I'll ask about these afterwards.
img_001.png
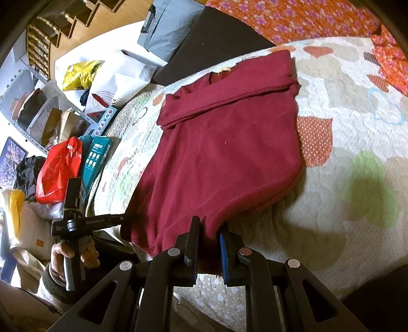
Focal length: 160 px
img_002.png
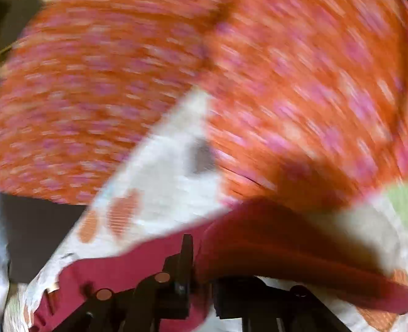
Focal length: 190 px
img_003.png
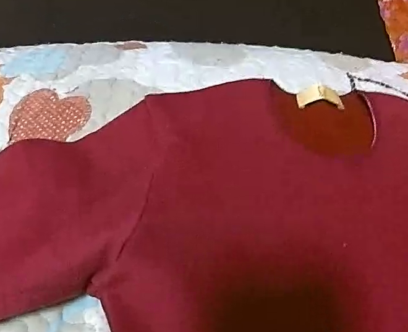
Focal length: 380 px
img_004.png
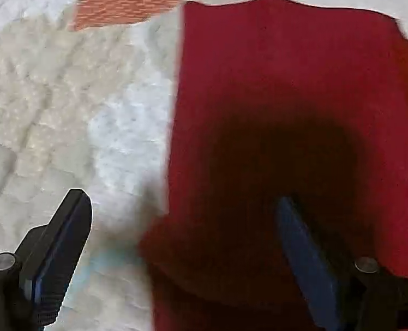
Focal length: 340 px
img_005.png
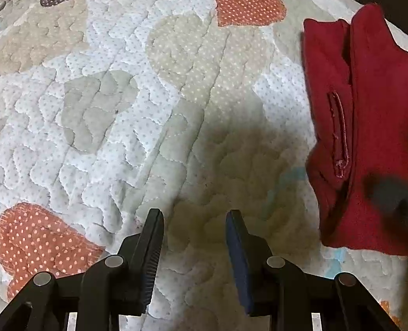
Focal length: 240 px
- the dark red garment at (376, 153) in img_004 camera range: 188 mm
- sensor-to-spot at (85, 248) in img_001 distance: 206 mm
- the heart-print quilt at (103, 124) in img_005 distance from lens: 159 mm
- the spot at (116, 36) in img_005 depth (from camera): 184 mm
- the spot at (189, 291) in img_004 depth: 157 mm
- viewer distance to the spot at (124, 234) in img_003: 234 mm
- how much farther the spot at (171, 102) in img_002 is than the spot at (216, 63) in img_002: 111 mm
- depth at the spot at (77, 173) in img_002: 366 mm
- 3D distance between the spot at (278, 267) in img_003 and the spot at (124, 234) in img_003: 99 mm
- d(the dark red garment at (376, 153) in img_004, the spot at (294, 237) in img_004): 116 mm
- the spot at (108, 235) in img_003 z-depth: 231 mm
